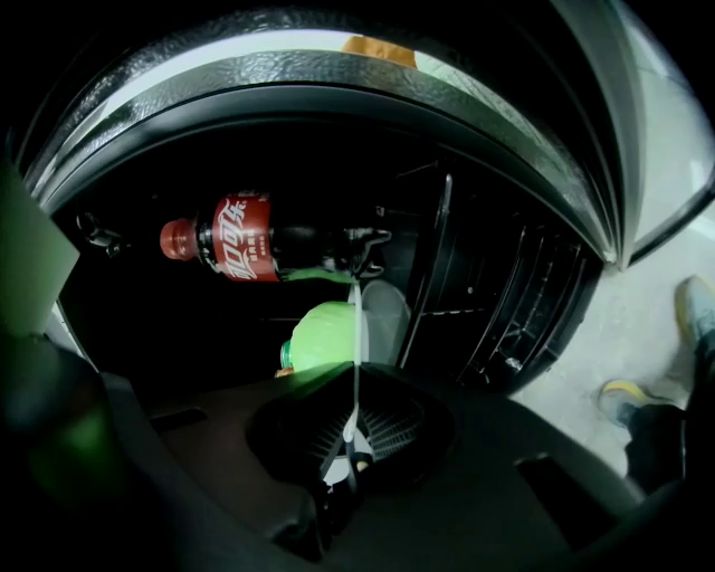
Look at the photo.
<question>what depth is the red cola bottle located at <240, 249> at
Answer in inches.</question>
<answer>3.4 inches.</answer>
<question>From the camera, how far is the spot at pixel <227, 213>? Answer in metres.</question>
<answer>0.080 metres.</answer>
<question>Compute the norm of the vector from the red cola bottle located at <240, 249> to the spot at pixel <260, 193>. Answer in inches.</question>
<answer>1.5 inches.</answer>
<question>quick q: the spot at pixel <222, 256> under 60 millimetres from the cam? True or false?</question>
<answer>False.</answer>
